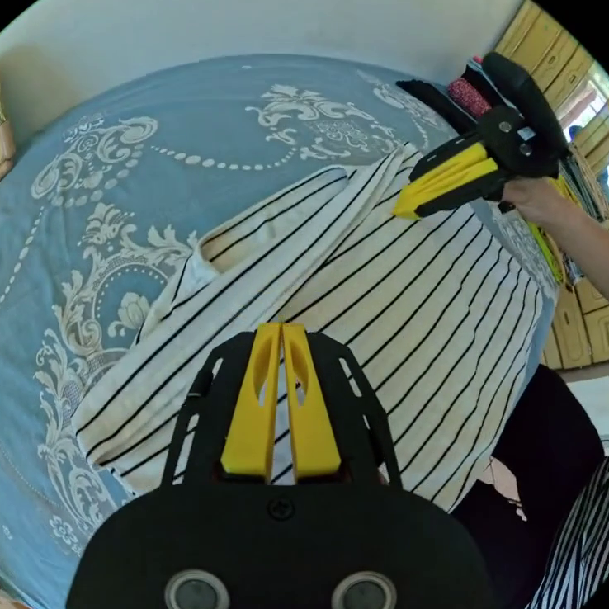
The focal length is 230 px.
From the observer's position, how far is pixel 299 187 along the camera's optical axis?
0.25 metres

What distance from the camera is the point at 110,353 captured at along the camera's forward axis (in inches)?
6.10

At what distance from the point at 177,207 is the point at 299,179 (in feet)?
0.48

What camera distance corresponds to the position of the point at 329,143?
1.011ft

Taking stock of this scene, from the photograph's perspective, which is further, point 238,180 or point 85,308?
point 238,180

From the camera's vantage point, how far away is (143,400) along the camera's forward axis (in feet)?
0.44

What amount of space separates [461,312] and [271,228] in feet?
0.79

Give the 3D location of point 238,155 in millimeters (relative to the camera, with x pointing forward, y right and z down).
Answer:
(262, -80, -197)

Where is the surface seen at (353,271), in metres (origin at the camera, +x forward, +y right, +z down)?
(0.221, 0.048, -0.033)

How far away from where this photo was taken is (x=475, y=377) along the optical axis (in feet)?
0.73

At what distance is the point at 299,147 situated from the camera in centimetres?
29.0

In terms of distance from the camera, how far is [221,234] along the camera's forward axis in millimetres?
210

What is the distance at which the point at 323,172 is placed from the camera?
271 millimetres

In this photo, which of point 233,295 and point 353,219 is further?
point 353,219

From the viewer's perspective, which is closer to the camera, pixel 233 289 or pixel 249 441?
pixel 249 441

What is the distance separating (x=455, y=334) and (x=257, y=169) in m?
0.30

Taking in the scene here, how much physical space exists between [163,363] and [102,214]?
0.20 meters

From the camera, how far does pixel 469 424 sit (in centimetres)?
19.5

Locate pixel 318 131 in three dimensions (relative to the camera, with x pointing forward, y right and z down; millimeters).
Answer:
(316, 29, -277)

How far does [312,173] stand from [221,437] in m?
0.30

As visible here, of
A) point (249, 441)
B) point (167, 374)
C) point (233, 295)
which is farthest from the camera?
point (233, 295)

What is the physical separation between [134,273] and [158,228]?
0.179ft

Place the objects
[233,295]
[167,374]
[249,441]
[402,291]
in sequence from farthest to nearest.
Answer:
[402,291] → [233,295] → [167,374] → [249,441]
